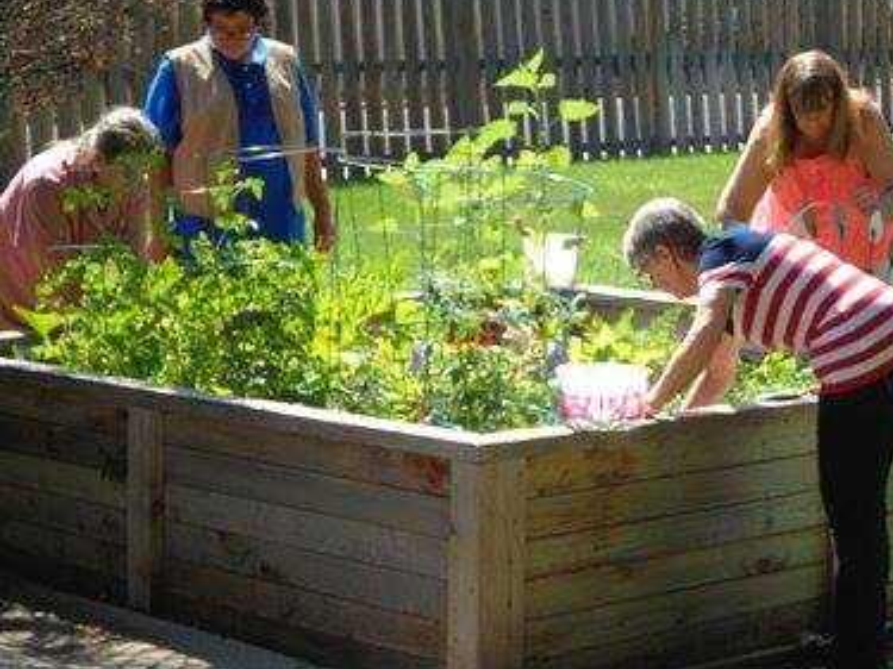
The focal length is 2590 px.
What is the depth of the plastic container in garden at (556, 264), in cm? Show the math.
Edge pixels: (522, 244), (582, 244)
Real span ≈ 17.7 cm
Apparent span = 582 − 522 = 60 px
Distance from the camera = focal length × real span / apparent span = 2590 × 17.7 / 60 = 764.0 cm
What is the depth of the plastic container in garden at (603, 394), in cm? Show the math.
Edge pixels: (555, 385), (649, 385)
Real span ≈ 22.1 cm
Apparent span = 649 − 555 = 94 px
Distance from the camera = focal length × real span / apparent span = 2590 × 22.1 / 94 = 608.9 cm
